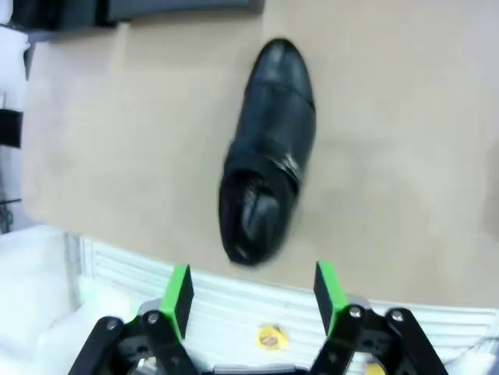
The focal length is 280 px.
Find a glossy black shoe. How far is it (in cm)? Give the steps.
Position in the image: (270, 148)
Opposite edges: (232, 143), (305, 163)
Size in the image = √((305 − 232)² + (163 − 143)²) = 76 px
Real size ≈ 8.2 cm
Depth = focal length × real size / size in the image = 280 × 8.2 / 76 = 30.2 cm
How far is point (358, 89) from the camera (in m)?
0.319
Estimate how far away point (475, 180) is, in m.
0.293
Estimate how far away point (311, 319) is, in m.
0.514
